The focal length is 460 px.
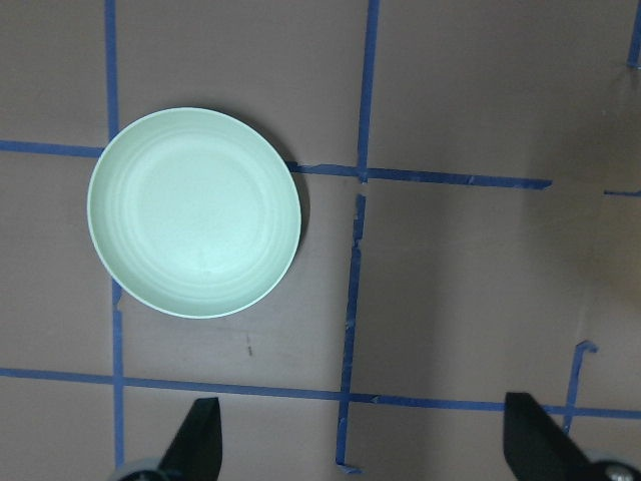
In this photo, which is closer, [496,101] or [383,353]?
[496,101]

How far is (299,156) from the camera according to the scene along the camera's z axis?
1.488 ft

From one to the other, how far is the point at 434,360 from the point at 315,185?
8.72 inches

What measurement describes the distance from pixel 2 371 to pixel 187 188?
0.288 m

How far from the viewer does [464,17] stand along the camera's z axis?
1.406 ft

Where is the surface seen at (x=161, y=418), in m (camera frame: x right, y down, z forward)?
(-0.176, 0.192, 0.507)

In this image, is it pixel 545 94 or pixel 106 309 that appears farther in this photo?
pixel 106 309

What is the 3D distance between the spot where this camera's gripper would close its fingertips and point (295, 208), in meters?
0.291

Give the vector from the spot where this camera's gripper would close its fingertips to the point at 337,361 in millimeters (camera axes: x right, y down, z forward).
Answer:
(2, 69, 332)

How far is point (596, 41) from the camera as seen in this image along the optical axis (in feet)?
1.414

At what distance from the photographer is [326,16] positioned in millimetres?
430

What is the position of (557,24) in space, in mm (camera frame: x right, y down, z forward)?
(217, -202, 429)

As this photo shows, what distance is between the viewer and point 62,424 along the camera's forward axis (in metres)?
0.509

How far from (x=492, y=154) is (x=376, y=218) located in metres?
0.128

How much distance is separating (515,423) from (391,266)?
0.335 meters

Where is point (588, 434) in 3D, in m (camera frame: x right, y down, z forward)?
(0.290, 0.210, 0.505)

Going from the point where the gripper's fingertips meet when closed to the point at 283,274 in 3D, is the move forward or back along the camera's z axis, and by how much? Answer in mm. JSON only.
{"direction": "forward", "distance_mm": 284}

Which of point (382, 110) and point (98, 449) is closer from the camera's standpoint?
point (382, 110)

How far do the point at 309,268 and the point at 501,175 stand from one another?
0.210 meters

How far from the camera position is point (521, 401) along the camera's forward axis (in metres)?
0.139

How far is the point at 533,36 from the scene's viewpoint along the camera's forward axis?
431 mm

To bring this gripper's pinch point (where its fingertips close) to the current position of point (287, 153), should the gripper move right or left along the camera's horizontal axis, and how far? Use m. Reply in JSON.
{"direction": "left", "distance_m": 0.047}

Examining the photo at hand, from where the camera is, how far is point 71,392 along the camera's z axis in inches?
19.76

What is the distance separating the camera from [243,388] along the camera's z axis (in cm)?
50.0

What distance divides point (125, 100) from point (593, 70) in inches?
17.50
